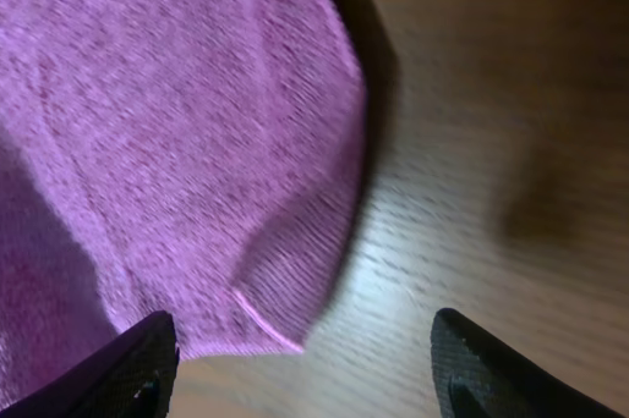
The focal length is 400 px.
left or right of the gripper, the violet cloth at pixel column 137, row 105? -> left
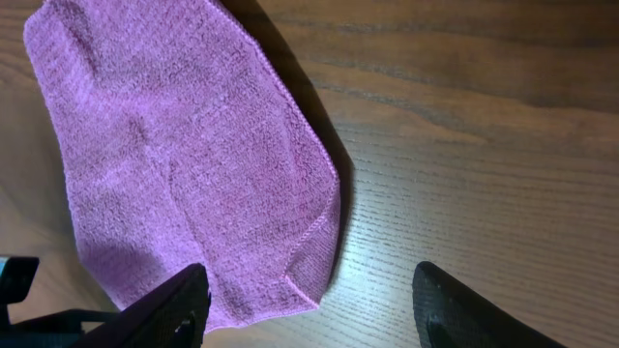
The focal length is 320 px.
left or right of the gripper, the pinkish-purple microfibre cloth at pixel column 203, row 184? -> left
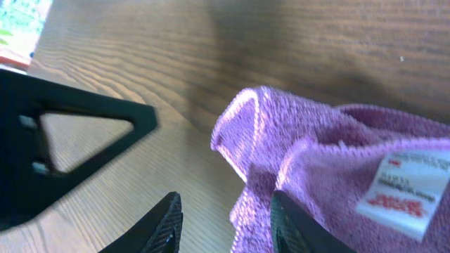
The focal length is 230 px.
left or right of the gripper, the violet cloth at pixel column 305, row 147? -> right
